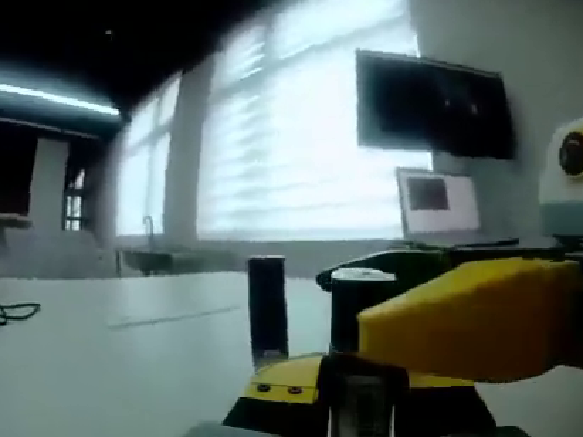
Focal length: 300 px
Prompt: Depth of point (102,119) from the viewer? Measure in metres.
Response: 3.5m

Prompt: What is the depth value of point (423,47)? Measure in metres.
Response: 1.2m

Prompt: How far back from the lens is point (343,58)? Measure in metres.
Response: 1.5m

